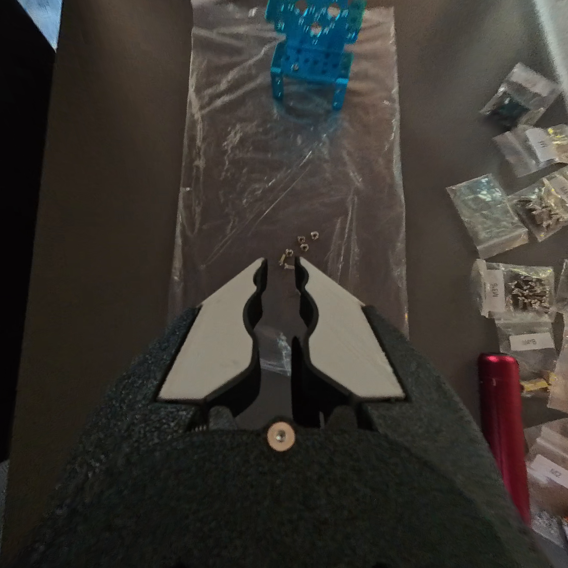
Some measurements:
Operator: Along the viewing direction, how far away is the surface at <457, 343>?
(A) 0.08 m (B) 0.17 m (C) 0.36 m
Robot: B
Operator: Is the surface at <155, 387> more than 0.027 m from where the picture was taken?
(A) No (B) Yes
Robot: B
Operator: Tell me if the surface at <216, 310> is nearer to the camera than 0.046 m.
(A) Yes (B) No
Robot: B
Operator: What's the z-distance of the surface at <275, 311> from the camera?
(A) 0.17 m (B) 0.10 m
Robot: A
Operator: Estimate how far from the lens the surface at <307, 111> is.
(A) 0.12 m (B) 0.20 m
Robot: B
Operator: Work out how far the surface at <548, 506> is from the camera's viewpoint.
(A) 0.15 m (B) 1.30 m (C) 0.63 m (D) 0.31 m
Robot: A
